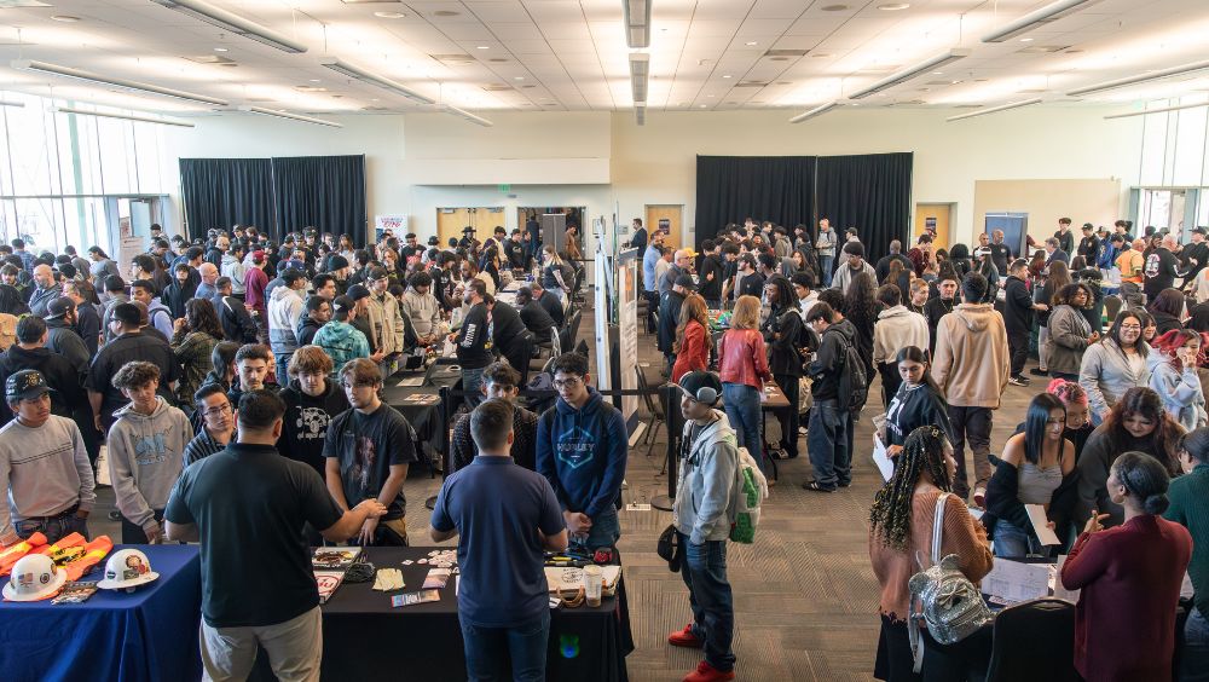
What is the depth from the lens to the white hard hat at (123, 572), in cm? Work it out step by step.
Edge pixels: (103, 573), (159, 573)
Physical size across the view ≈ 19.6 cm
Size in the image = 159 − 103 = 56 px
Focal length ≈ 850 px
Distance = focal length × physical size / size in the image = 850 × 19.6 / 56 = 297.5 cm
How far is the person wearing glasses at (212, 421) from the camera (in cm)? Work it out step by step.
Edge pixels: (206, 384), (191, 465)
Physical size across the view ≈ 34.1 cm
Size in the image = √((206 − 191)² + (465 − 384)²) = 82 px
Distance = focal length × physical size / size in the image = 850 × 34.1 / 82 = 353.5 cm
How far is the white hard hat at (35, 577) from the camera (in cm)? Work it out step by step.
Edge pixels: (9, 577), (67, 577)
Physical size across the view ≈ 20.3 cm
Size in the image = 67 − 9 = 58 px
Distance = focal length × physical size / size in the image = 850 × 20.3 / 58 = 297.5 cm
